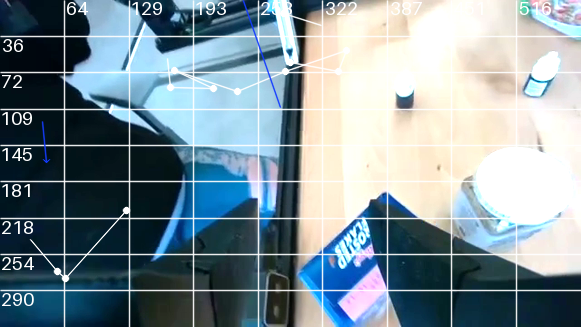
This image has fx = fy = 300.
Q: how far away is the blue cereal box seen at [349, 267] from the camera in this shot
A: 16.2 centimetres
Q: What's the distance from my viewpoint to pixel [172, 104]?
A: 183.8 centimetres
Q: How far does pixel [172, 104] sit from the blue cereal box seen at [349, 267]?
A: 188.6 centimetres
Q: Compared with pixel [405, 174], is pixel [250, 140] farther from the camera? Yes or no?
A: Yes
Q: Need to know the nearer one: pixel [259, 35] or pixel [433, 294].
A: Pixel [433, 294]
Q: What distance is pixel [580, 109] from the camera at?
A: 27.6 centimetres
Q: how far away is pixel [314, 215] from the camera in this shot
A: 31.8 centimetres
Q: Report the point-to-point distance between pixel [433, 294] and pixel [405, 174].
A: 25.2 centimetres
